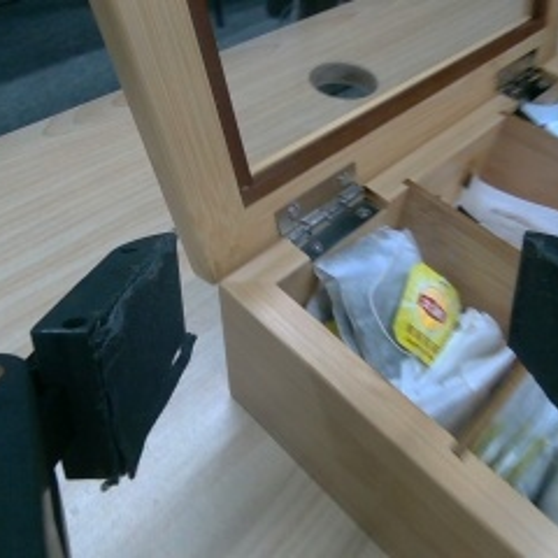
Q: Ignoring horizontal offset, is the lid at pixel (315, 101) down or up from the hinge at pixel (326, 215) in the frame?
A: up
Q: Based on the photo, is the hinge at pixel (326, 215) too wide to grip with fingers that open to 4 cm? Answer yes or no.
A: no
Q: To get the yellow-labelled sachet at pixel (428, 312) over to the hinge at pixel (326, 215), would it have to go right or left in the image?
A: left
Q: Judging by depth from the camera, is the lid at pixel (315, 101) closer or farther than the yellow-labelled sachet at pixel (428, 312)?
A: farther
Q: To bring the yellow-labelled sachet at pixel (428, 312) to the lid at pixel (315, 101), is the motion to the right or to the left in the image?
A: left
Q: The hinge at pixel (326, 215) doesn't move, so does the lid at pixel (315, 101) have to travel farther from the camera or closer to the camera to get to it?
A: closer
Q: To get the hinge at pixel (326, 215) onto the yellow-labelled sachet at pixel (428, 312), is the required image direction down or up?
A: down
